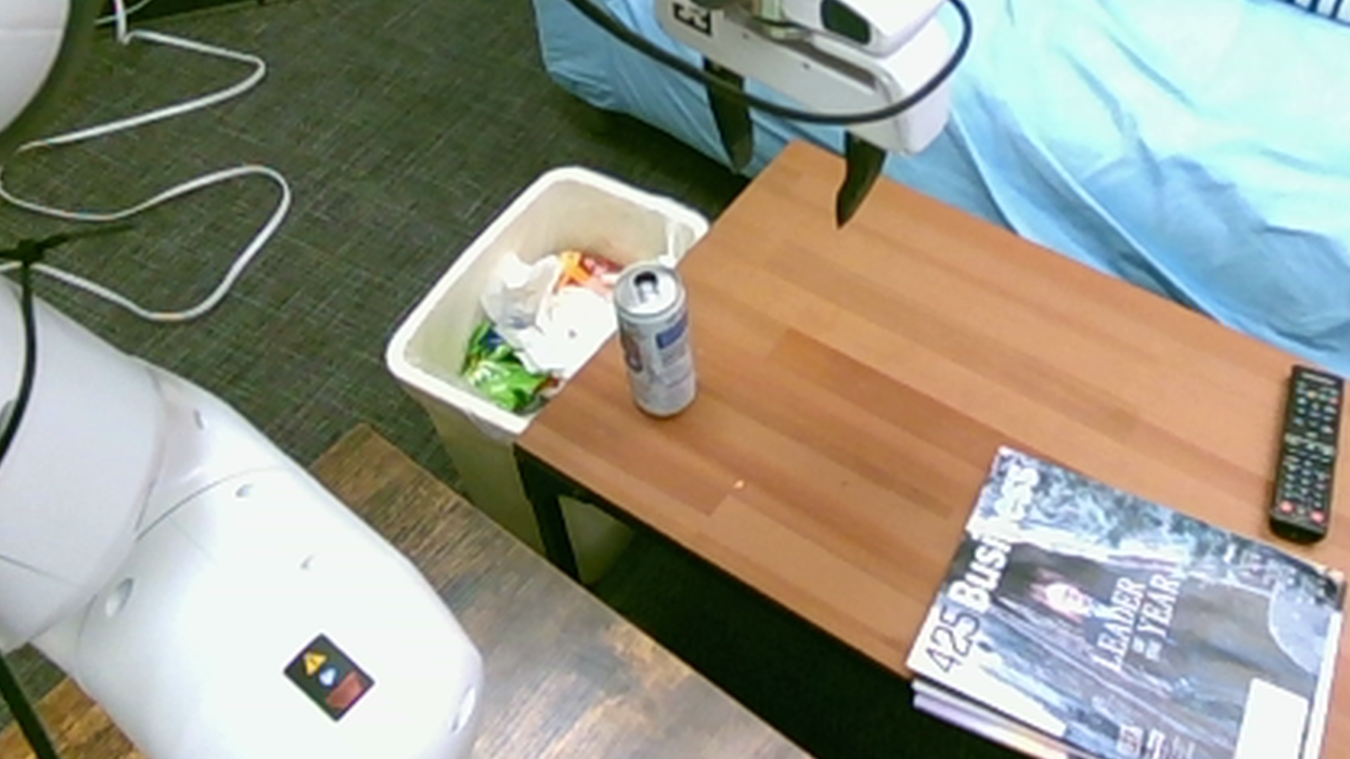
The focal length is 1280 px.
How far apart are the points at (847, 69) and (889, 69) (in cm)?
4.3
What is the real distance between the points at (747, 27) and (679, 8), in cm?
5.5
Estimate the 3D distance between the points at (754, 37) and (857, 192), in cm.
11.9
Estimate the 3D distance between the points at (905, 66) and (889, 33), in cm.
2.6
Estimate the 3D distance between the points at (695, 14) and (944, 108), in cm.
16.6
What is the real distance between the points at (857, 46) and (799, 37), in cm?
5.5
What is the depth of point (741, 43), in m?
0.769
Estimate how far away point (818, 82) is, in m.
0.743
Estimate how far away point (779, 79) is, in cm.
76.5
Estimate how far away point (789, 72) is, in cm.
75.5
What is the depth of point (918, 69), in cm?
69.0
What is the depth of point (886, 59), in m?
0.683
